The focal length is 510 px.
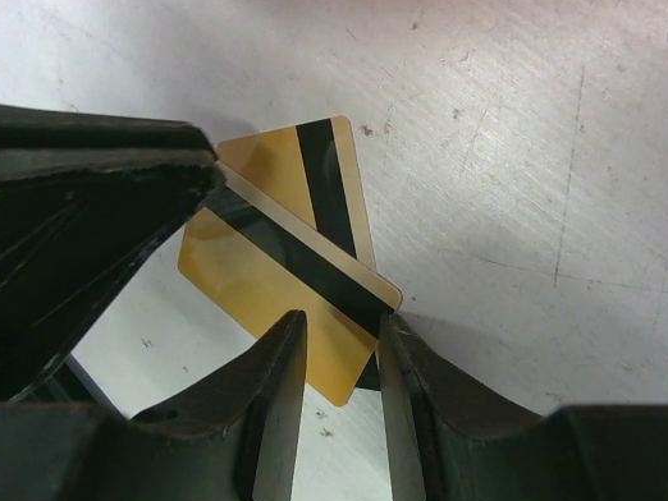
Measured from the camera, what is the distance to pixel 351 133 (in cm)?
13.8

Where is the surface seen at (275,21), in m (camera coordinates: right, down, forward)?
(-0.016, -0.064, 0.142)

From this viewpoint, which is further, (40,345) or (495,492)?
(40,345)

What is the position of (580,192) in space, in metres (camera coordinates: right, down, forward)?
(0.054, -0.013, 0.109)

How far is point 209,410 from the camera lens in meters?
0.076

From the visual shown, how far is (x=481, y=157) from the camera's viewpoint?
11.9 centimetres

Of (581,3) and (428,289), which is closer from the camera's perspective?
(581,3)

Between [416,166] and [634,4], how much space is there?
0.187 ft

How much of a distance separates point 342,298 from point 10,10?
188 millimetres

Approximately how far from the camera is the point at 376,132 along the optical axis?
0.133 m

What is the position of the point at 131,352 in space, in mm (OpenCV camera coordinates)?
(-97, 49, 243)

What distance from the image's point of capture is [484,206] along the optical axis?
0.122 m

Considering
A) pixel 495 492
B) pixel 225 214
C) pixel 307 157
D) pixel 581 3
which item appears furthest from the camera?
pixel 225 214

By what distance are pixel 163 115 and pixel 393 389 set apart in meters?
0.128

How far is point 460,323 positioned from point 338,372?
0.165 feet

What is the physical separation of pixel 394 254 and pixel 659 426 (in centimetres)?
11.0

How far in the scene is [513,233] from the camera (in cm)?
12.0

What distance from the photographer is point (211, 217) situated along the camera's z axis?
0.594 feet

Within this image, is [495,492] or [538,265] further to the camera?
[538,265]

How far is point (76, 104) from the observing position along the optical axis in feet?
0.683

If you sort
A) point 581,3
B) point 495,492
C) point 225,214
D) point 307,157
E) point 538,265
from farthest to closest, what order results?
point 225,214 → point 307,157 → point 538,265 → point 581,3 → point 495,492

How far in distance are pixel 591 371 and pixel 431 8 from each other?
9.4 cm

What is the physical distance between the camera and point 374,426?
0.166 metres
